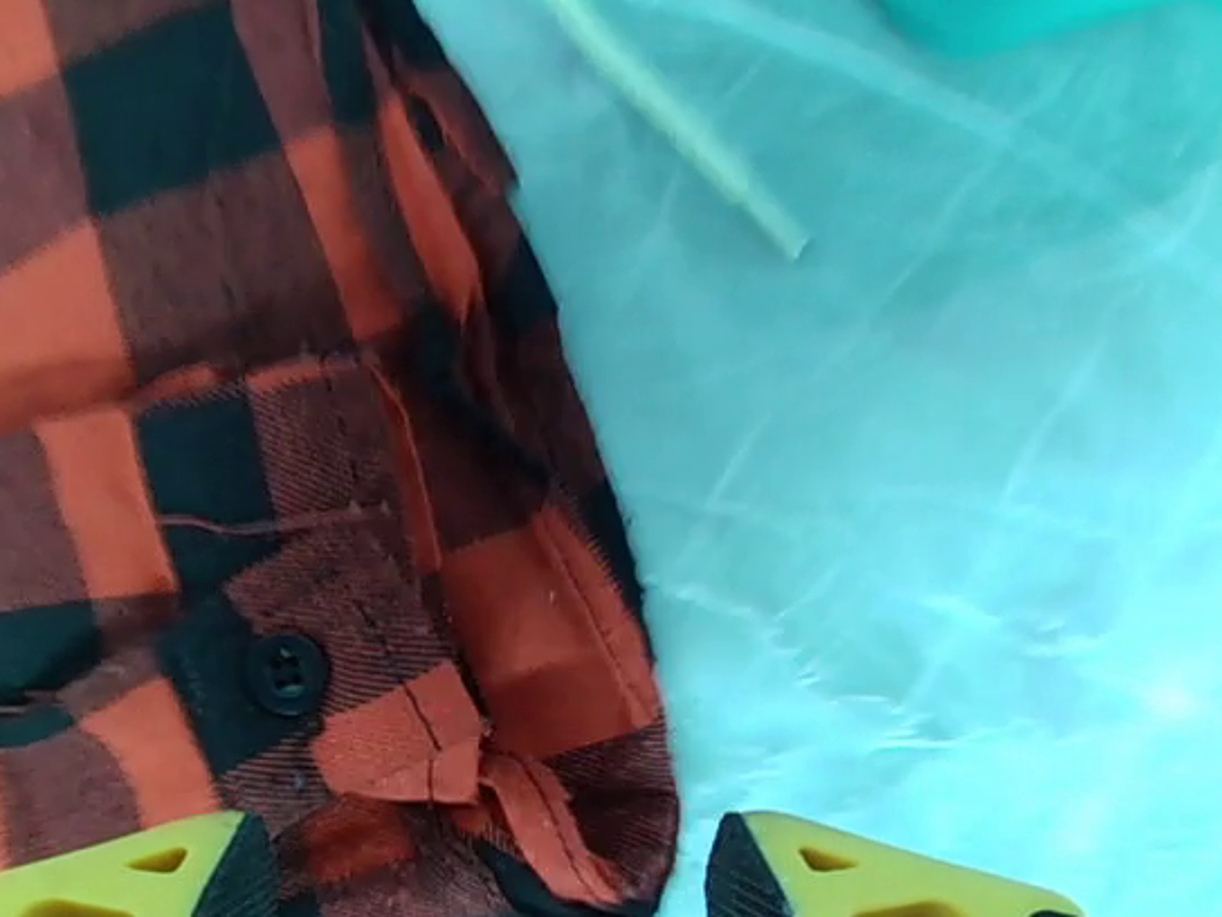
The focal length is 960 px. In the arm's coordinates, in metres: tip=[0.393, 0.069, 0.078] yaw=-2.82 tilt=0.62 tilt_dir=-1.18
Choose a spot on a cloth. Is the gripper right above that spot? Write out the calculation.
Cloth: at (64, 331)
Where the gripper would land: (519, 738)
Gap right in the image ≈ -0.084 m
Gap up in the image ≈ 0.070 m
Image right, in the arm's axes = (cos(yaw), sin(yaw)) = (cos(-2.82), sin(-2.82)) = (-0.949, -0.316)
Image up, in the arm's axes = (-sin(yaw), cos(yaw)) = (0.316, -0.949)
Move = gap right × image right + gap up × image up = -0.084 × (-0.949, -0.316) + 0.070 × (0.316, -0.949) = (0.102, -0.040) m
Target = tip + move = (0.393, 0.069) + (0.102, -0.040) = (0.495, 0.029) m
Length of the move = √(0.102² + (-0.040)²) = 0.110 m
Lined up (within 0.02 m)? 0.110 ≥ 0.02, so no
